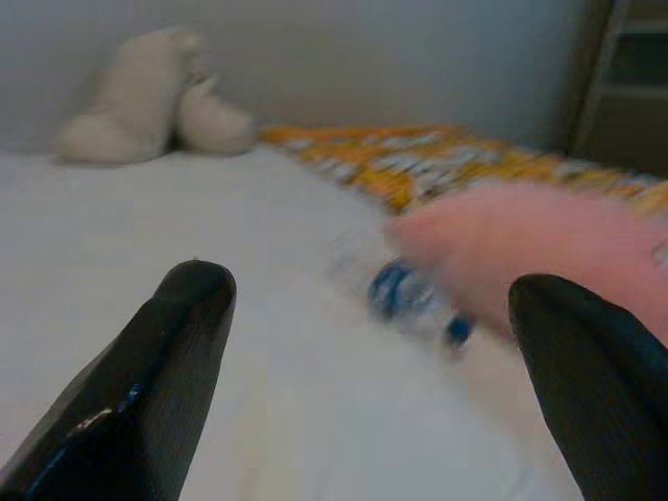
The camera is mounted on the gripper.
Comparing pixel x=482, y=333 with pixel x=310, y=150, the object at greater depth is pixel x=310, y=150.
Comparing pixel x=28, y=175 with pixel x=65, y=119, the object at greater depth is pixel x=65, y=119.
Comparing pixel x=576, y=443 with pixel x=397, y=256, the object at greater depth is pixel x=397, y=256.
